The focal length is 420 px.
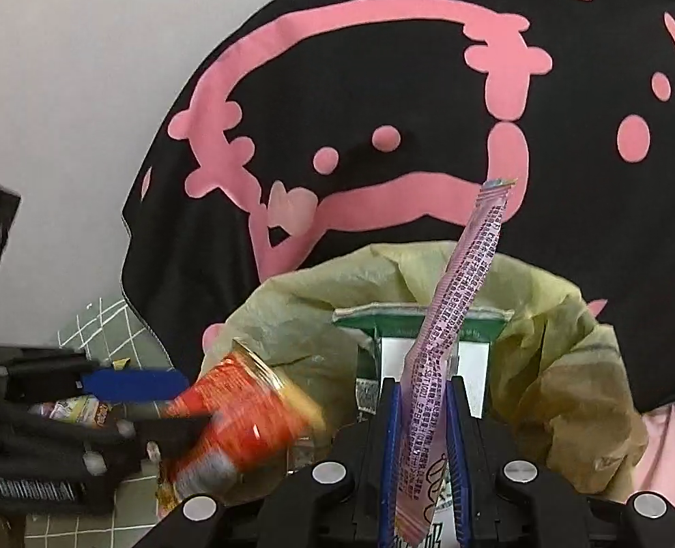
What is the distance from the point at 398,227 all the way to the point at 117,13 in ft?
1.130

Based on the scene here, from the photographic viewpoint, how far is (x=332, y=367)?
0.886 ft

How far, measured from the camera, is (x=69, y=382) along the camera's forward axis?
18.1 cm

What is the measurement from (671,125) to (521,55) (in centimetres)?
17.0

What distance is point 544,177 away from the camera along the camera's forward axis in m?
0.287

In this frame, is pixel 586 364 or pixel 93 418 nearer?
pixel 586 364

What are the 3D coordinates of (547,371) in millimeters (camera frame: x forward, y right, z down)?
(162, 89, 42)

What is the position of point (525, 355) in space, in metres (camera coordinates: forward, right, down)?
(0.188, 0.091, 0.040)

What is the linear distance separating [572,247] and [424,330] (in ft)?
0.831

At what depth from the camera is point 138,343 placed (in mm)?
391

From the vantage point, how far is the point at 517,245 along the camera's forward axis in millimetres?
301

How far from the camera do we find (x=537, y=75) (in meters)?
0.269

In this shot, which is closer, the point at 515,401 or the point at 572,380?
the point at 572,380

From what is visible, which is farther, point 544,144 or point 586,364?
point 544,144

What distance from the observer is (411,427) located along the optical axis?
0.372ft

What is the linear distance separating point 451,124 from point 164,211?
0.244m

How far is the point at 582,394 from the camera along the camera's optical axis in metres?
0.138

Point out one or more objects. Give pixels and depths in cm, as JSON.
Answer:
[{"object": "bag", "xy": [564, 346], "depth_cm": 16.6}, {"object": "long pink wrapper", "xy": [454, 333], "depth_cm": 11.9}]
